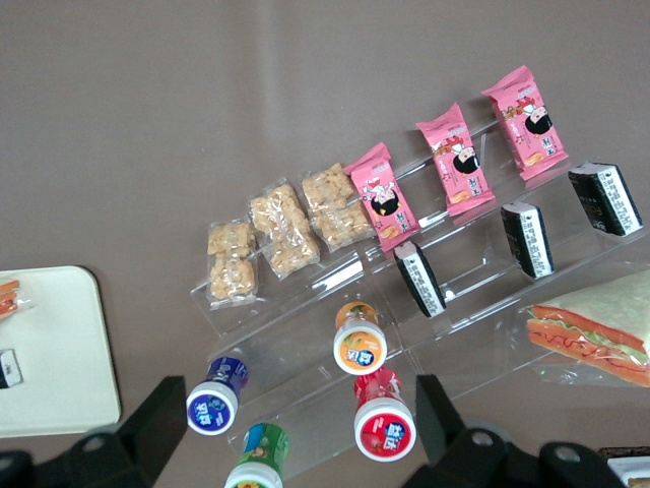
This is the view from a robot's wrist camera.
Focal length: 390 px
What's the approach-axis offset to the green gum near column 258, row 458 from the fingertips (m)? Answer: 0.206 m.
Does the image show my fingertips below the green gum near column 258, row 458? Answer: No.
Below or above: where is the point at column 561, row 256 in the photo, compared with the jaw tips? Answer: Above.
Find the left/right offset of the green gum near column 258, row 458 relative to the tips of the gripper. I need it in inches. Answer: Left by 2.4 in.
